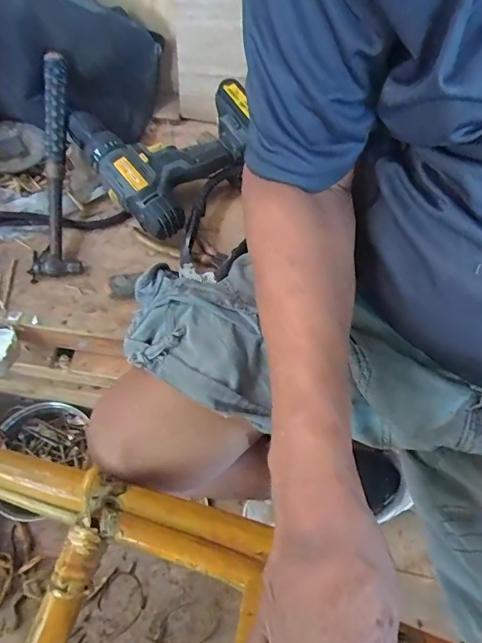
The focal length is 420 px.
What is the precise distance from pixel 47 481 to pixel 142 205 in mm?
309

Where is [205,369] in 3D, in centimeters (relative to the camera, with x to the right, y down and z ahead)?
(-2.9, 3.9, 34.8)

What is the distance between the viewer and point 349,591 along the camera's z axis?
0.201 m

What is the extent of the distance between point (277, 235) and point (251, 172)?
0.055 metres

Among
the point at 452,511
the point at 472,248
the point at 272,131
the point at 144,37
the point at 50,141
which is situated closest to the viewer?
the point at 472,248

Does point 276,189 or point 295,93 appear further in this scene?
point 276,189

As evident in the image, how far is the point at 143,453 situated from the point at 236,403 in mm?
91

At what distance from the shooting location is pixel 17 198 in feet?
1.780

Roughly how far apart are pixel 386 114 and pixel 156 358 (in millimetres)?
251

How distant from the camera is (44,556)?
0.637 m

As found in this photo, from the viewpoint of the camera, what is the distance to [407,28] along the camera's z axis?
7.07 inches

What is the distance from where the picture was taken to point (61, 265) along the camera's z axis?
0.498 metres

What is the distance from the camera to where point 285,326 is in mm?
266

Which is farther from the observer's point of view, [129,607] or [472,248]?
[129,607]

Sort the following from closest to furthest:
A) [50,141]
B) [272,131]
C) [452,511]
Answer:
[272,131] → [452,511] → [50,141]

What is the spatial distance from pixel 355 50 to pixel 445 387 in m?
0.257

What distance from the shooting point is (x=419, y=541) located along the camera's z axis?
63.3 centimetres

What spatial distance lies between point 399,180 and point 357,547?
0.222 m

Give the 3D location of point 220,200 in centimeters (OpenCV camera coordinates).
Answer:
(-2.7, -16.5, 57.6)

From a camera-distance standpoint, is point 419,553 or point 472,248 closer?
point 472,248

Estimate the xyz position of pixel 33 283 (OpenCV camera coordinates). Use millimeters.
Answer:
(-247, -45, 504)

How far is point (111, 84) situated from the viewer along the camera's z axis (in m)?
0.576

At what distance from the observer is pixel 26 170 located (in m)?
0.560
